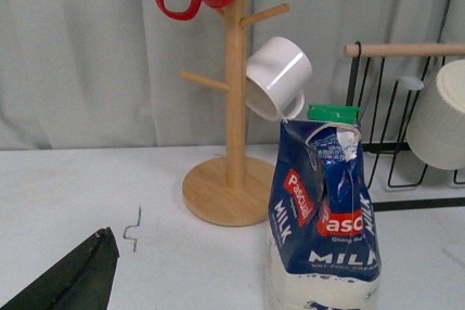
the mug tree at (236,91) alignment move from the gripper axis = 0.018 m to the left / 0.107 m down
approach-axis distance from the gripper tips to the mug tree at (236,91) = 0.331 m
